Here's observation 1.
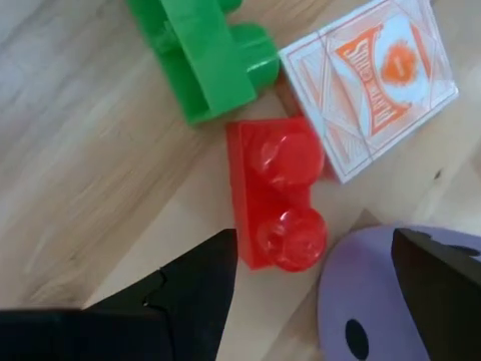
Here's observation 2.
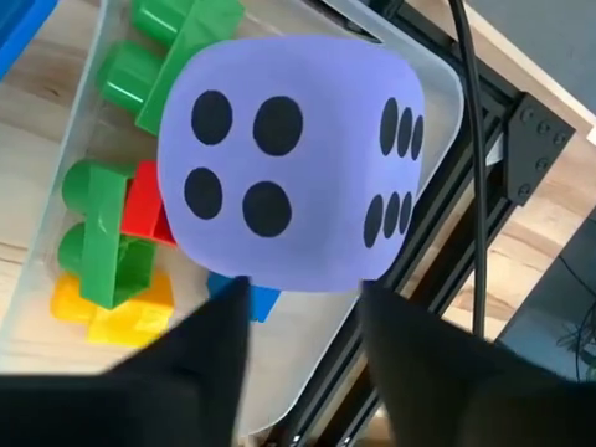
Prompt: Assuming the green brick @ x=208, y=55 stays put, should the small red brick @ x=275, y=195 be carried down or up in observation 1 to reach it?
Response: up

